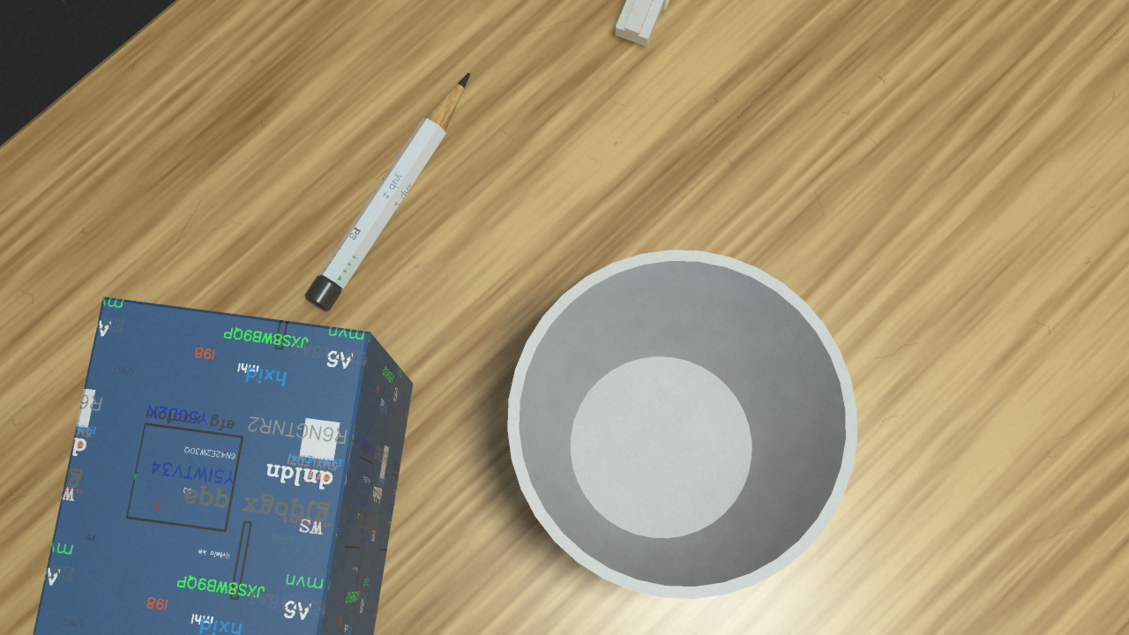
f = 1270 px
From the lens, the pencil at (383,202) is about 411 mm away.
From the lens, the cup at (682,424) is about 402 mm away.
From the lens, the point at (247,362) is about 315 mm away.
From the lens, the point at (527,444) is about 335 mm away.
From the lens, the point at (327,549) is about 307 mm away.
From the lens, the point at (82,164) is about 423 mm away.
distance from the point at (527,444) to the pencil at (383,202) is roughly 115 mm
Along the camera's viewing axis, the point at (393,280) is 415 mm out.
